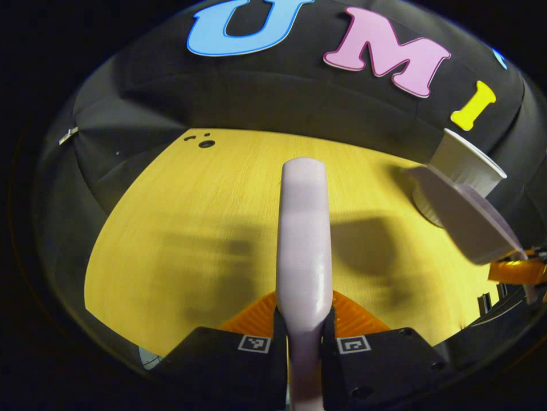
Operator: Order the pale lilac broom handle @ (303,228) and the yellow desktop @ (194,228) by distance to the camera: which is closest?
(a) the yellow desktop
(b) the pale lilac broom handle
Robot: (b) the pale lilac broom handle
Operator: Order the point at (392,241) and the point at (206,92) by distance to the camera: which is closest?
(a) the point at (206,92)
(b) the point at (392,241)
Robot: (b) the point at (392,241)
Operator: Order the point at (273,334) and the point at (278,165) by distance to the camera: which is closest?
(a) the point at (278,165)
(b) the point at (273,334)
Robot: (b) the point at (273,334)
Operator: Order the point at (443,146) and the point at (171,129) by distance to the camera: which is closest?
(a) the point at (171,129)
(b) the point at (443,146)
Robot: (b) the point at (443,146)
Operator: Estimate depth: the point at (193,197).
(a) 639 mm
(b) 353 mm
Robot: (b) 353 mm
